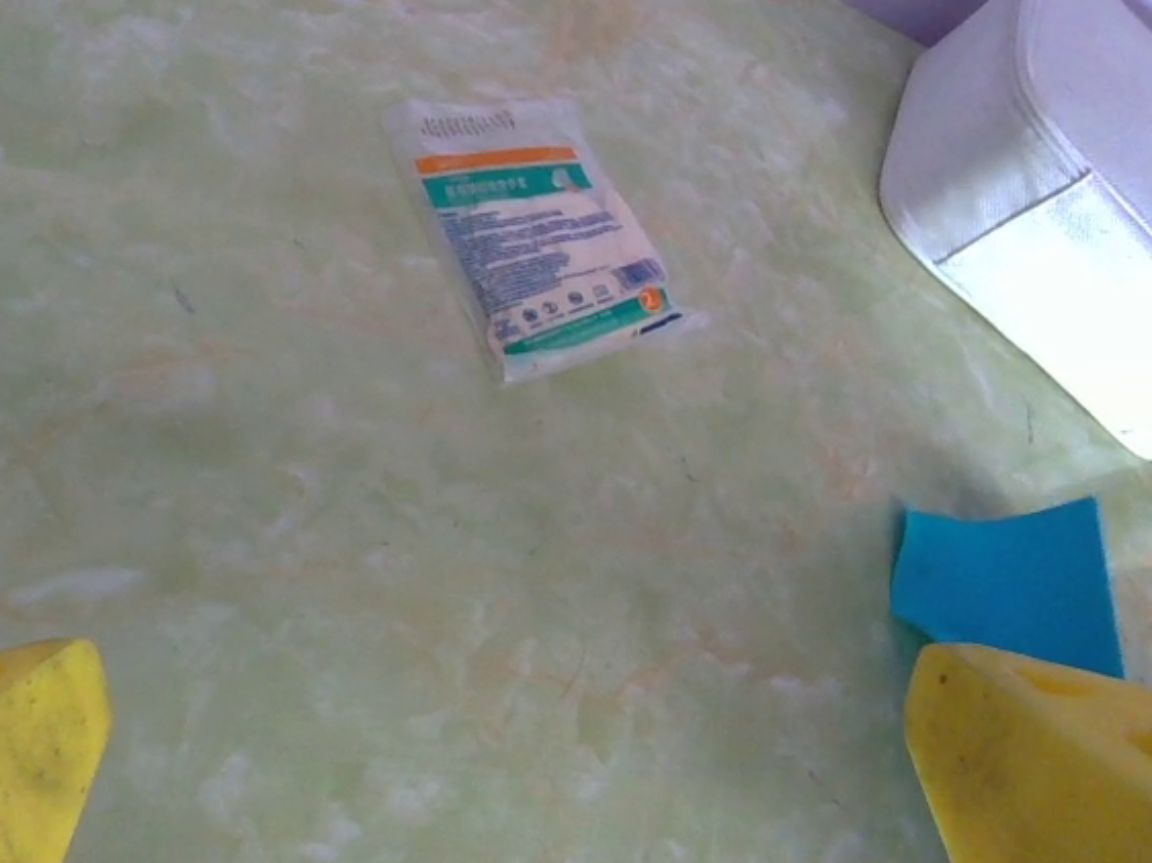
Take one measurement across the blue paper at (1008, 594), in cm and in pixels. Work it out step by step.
Physical size ~ 7.6 cm
Edges: (892, 603), (1108, 587)
Size in pixels = sqrt((1108 - 892)**2 + (603 - 587)**2) = 217 px
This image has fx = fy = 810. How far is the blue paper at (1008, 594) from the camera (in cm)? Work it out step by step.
Distance from the camera = focal length * physical size / size in pixels = 810 * 7.6 / 217 = 28.4 cm
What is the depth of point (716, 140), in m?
0.410
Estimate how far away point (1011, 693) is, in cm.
7.7
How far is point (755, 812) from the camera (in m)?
0.264
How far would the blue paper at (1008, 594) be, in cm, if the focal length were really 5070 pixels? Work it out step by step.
Distance from the camera = focal length * physical size / size in pixels = 5070 * 7.6 / 217 = 177.6 cm
